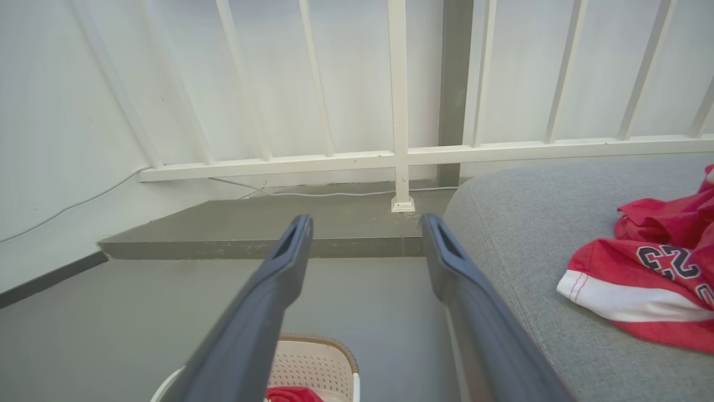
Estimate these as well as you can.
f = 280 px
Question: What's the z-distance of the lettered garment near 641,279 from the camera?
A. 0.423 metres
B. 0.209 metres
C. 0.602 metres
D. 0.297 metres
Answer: B.

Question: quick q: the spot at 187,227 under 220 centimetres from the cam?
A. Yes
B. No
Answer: A.

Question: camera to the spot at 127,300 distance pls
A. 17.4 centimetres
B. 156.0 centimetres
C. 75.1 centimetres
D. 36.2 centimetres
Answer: C.

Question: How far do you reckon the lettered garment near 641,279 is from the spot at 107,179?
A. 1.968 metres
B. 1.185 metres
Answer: B.

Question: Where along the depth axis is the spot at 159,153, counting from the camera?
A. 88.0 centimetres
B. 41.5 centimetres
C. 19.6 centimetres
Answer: A.

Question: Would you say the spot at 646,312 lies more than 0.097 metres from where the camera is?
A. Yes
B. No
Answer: A.

